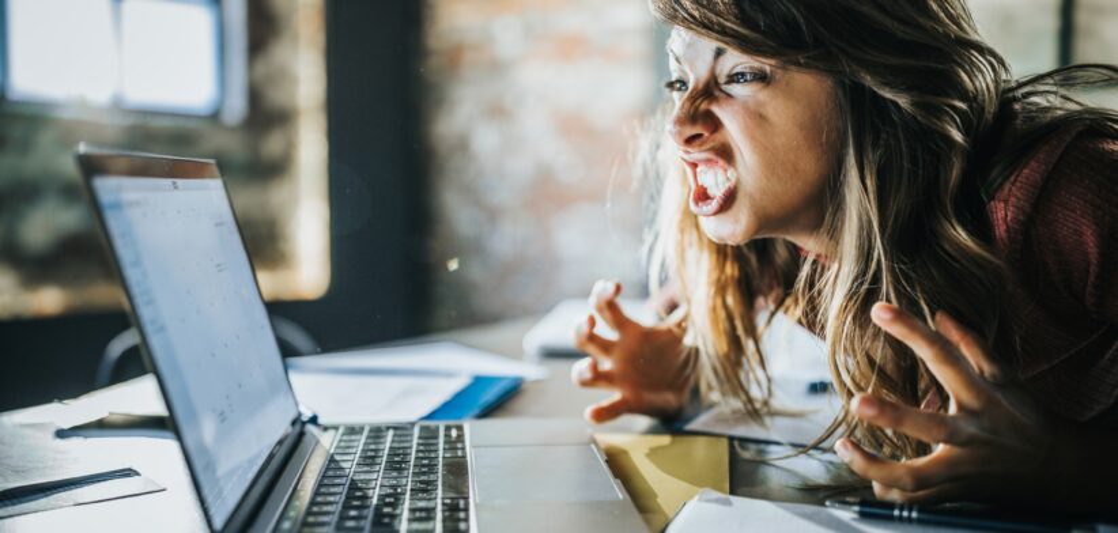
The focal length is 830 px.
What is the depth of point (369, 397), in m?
1.042
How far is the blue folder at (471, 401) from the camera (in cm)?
100.3
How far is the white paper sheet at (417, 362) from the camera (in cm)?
127.3
